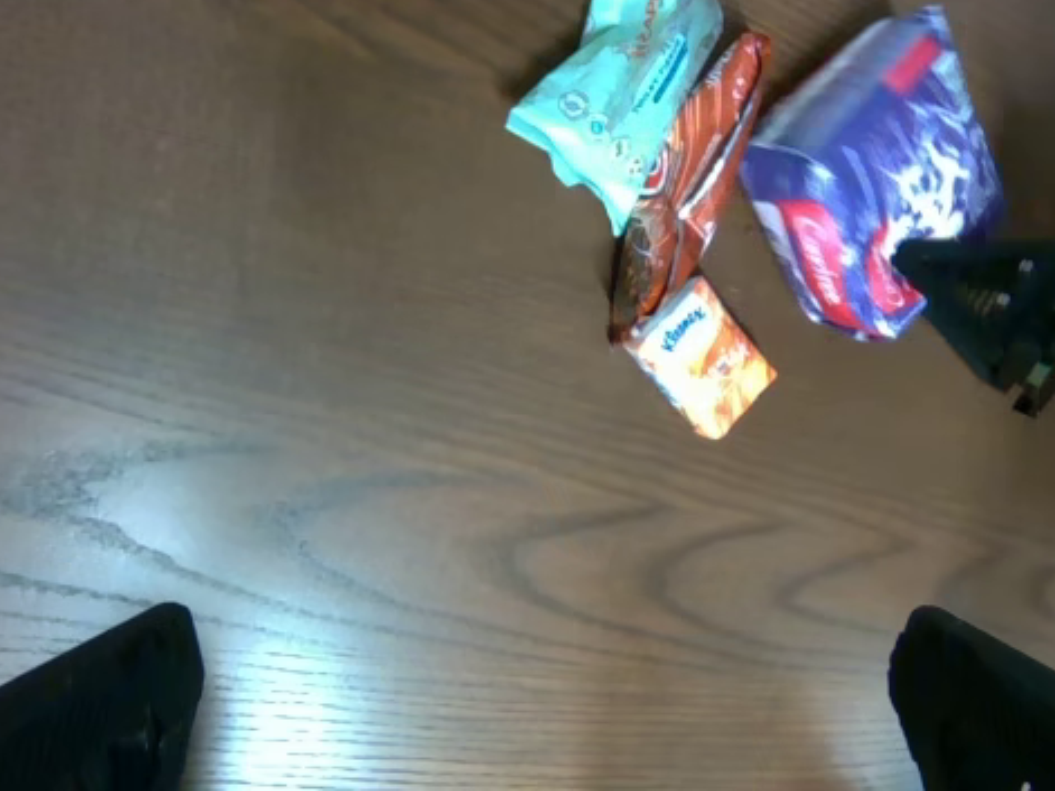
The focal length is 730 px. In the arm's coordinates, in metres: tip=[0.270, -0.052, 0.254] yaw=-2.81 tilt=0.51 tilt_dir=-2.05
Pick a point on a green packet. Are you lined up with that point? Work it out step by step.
Green packet: pixel (599, 108)
Spot straight below the gripper: (324, 400)
Offset right in the image ≈ 0.119 m
Offset up in the image ≈ 0.136 m
Image right, in the arm's axes = (cos(yaw), sin(yaw)) = (cos(-2.81), sin(-2.81)) = (-0.946, -0.326)
Image up, in the arm's axes = (-sin(yaw), cos(yaw)) = (0.326, -0.946)
Move = offset right · image right + offset up · image up = 0.119 · (-0.946, -0.326) + 0.136 · (0.326, -0.946) = (-0.068, -0.167) m
Target = tip + move = (0.270, -0.052) + (-0.068, -0.167) = (0.202, -0.219) m
Length of the move = √((-0.068)² + (-0.167)²) = 0.180 m
Lined up (within 0.02 m)? 0.180 ≥ 0.02, so no
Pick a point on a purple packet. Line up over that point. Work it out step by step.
Purple packet: pixel (867, 166)
Spot straight below the gripper: (324, 400)
Offset right in the image ≈ 0.255 m
Offset up in the image ≈ 0.117 m
Image right, in the arm's axes = (cos(yaw), sin(yaw)) = (cos(-2.81), sin(-2.81)) = (-0.946, -0.326)
Image up, in the arm's axes = (-sin(yaw), cos(yaw)) = (0.326, -0.946)
Move = offset right · image right + offset up · image up = 0.255 · (-0.946, -0.326) + 0.117 · (0.326, -0.946) = (-0.203, -0.194) m
Target = tip + move = (0.270, -0.052) + (-0.203, -0.194) = (0.067, -0.246) m
Length of the move = √((-0.203)² + (-0.194)²) = 0.281 m
Lined up to begin with (within 0.02 m)? 0.281 ≥ 0.02, so no
